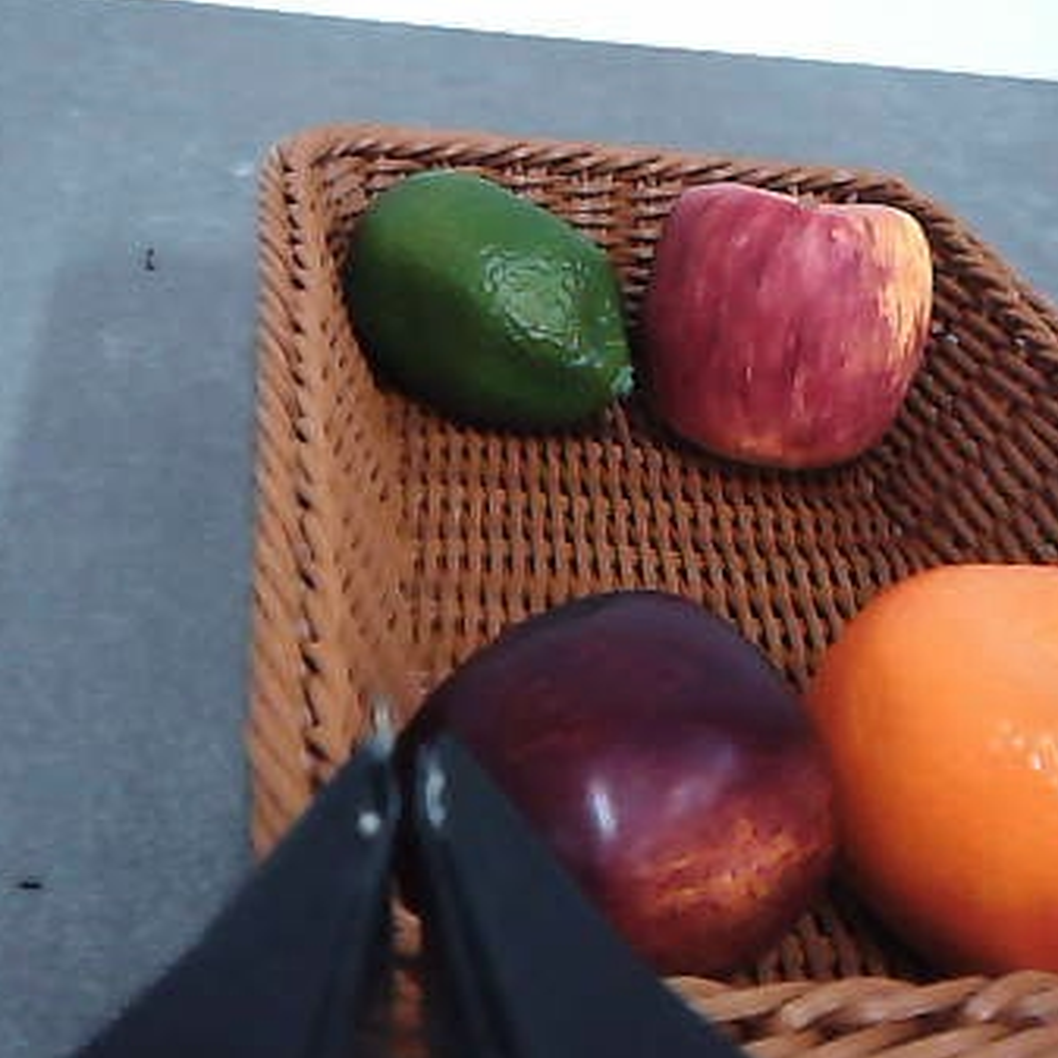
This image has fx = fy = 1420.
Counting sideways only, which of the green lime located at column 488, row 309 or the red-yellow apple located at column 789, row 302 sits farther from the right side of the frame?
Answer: the green lime
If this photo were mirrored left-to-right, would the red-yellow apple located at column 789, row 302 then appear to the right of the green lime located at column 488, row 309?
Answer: no
